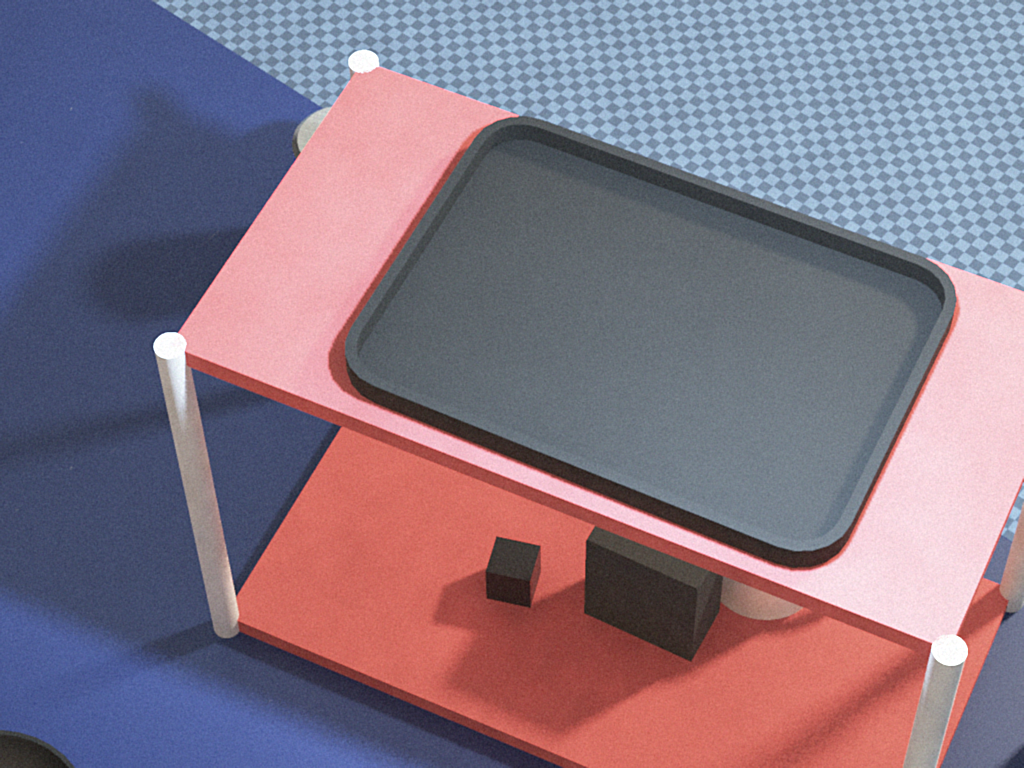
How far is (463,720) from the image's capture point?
159.6 cm

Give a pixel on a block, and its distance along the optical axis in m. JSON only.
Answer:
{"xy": [513, 571], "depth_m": 1.611}

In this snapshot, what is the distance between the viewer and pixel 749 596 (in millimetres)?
1608

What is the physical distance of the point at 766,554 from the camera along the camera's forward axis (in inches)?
51.49

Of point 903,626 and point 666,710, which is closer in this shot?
point 903,626

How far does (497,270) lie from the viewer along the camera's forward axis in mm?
1419

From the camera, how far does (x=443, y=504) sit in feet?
5.515

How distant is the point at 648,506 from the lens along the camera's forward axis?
4.346ft

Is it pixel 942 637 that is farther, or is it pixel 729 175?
pixel 729 175

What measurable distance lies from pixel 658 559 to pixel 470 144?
28.4 cm

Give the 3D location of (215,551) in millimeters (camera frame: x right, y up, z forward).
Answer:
(-181, -102, 1556)

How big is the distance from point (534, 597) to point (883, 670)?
0.741ft

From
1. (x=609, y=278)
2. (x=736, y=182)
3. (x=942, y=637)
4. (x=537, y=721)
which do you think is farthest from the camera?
(x=736, y=182)

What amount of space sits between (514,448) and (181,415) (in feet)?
0.689

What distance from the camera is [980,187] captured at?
2.999m

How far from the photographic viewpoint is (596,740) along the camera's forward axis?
5.181 ft

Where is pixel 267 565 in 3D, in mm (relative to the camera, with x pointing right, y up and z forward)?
(-159, -118, 1655)

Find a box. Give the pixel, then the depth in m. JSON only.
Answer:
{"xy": [649, 593], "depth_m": 1.570}

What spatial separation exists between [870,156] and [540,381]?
5.656ft
